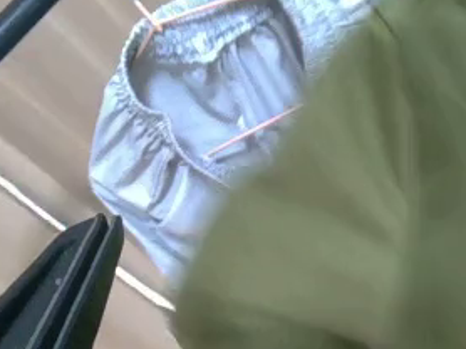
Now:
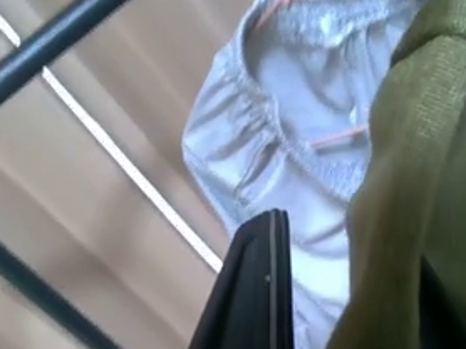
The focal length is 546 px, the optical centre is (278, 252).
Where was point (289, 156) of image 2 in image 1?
[191, 169]
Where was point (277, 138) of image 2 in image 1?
[176, 154]
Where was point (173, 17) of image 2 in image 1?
[59, 64]
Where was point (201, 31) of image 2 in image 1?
[90, 74]
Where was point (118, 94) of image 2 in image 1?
[17, 144]
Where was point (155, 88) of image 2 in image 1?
[53, 133]
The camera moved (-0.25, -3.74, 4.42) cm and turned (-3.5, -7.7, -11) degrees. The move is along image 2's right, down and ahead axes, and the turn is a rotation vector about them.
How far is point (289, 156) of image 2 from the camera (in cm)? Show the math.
In image 1: (191, 169)
Lens distortion: small
With the camera's turn undone = (191, 169) rotated by (3.5, 7.7, 11) degrees = (285, 128)
Disparity in y = 128 − 156 = -28 px
Pixels from centre = 128 − 252 = -124 px
Depth = (focal length × move down − pixels from centre × move ahead) / disparity = (546 × (-3.74) − (-124) × 4.42) / (-28) = (-2042.04 − (-548.08)) / (-28) = -1493.96 / (-28) = 53.4 cm
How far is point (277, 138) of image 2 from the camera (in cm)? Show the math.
In image 1: (176, 154)
Lens distortion: small
With the camera's turn undone = (176, 154) rotated by (3.5, 7.7, 11) degrees = (273, 110)
Disparity in y = 110 − 138 = -28 px
Pixels from centre = 110 − 252 = -142 px
Depth = (focal length × move down − pixels from centre × move ahead) / disparity = (546 × (-3.74) − (-142) × 4.42) / (-28) = (-2042.04 − (-627.64)) / (-28) = -1414.4 / (-28) = 50.5 cm
